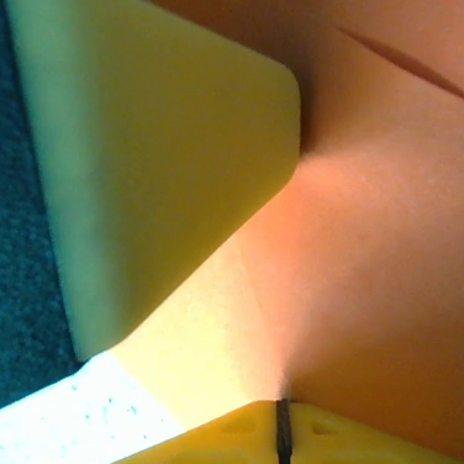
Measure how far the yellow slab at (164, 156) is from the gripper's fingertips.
Estimated at 0.065 m.
